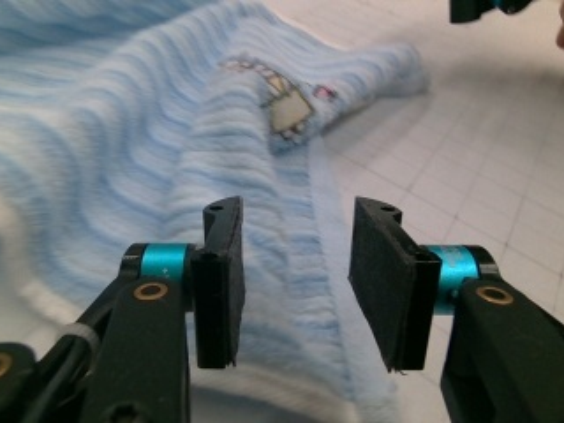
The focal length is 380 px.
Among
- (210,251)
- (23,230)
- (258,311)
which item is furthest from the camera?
(23,230)

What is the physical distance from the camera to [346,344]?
134mm

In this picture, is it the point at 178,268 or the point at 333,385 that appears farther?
the point at 333,385

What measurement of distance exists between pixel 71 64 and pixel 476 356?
9.48 inches

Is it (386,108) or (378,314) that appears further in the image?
(386,108)

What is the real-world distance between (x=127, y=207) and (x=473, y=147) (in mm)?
189

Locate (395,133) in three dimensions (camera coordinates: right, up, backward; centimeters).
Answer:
(6.4, 4.4, -22.0)

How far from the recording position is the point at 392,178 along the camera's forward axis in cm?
19.5

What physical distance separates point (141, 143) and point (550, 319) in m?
0.160

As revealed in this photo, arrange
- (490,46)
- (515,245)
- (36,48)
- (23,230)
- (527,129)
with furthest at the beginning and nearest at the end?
(490,46)
(527,129)
(36,48)
(515,245)
(23,230)

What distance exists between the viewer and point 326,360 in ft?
0.423

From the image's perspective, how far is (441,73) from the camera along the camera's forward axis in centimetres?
27.6

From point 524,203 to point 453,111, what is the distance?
0.249 ft

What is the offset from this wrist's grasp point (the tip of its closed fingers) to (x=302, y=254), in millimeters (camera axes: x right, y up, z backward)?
(5, -10, -42)

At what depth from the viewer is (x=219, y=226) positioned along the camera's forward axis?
3.33 inches

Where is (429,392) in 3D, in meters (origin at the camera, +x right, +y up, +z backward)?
(0.048, -0.060, -0.129)

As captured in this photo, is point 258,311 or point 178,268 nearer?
point 178,268

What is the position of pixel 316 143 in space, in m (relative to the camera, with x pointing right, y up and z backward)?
(0.018, 0.036, -0.203)

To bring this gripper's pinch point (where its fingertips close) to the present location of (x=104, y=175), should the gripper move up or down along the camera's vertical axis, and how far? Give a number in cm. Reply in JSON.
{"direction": "up", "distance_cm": 2.2}

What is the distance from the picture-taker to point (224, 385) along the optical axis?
0.337 ft

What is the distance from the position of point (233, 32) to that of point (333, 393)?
22.0cm

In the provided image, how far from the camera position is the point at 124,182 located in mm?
162

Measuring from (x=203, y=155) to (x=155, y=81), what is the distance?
0.058 metres

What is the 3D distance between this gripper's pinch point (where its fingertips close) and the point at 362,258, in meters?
0.023

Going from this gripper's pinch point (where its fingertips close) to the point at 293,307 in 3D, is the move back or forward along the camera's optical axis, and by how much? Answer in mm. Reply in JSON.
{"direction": "forward", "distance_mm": 25}

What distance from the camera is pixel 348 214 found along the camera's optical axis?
6.88 inches

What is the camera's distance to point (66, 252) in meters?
0.139
